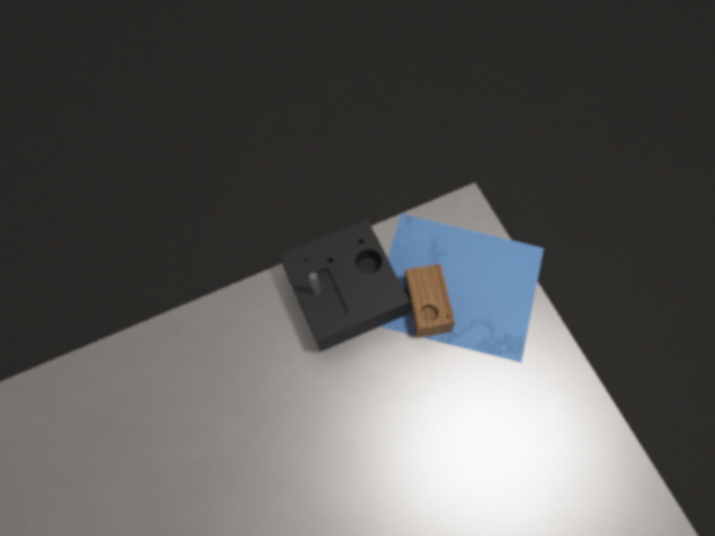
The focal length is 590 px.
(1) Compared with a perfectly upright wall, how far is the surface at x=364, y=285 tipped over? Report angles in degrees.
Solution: 90 deg.
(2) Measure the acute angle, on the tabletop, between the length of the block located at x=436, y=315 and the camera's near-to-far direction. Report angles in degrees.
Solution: 5 deg.
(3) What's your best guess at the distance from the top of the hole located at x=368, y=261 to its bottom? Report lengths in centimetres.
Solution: 3.3 centimetres.
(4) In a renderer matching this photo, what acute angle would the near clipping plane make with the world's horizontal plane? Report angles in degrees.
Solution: 26 deg.
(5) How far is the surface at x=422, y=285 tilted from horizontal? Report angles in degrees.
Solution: 0 deg.
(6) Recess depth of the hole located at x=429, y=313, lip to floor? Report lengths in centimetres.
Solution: 1.4 centimetres.
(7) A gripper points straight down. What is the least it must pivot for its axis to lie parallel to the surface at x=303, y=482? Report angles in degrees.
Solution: 90 deg.
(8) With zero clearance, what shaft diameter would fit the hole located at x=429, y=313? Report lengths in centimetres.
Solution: 2.9 centimetres.
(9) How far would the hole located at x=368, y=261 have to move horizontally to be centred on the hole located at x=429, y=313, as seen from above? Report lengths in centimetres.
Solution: 12.6 centimetres.
